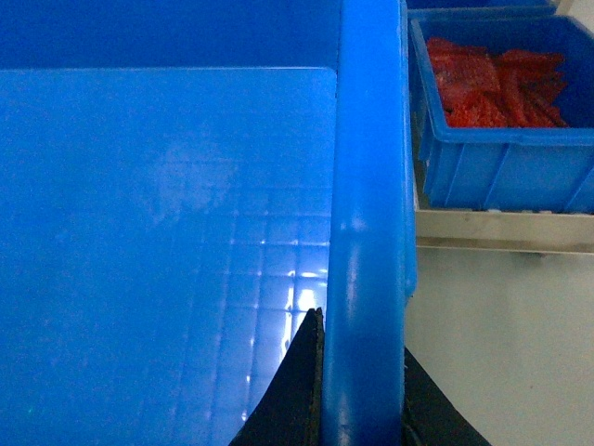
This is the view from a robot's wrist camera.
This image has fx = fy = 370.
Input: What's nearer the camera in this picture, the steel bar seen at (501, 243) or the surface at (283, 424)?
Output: surface at (283, 424)
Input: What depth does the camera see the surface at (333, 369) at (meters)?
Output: 0.067
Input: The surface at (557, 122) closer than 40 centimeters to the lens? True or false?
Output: false
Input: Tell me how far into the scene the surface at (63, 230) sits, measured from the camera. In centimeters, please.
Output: 27.2
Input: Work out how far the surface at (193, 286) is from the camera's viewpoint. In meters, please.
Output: 0.232
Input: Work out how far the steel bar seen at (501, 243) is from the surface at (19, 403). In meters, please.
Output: 0.771
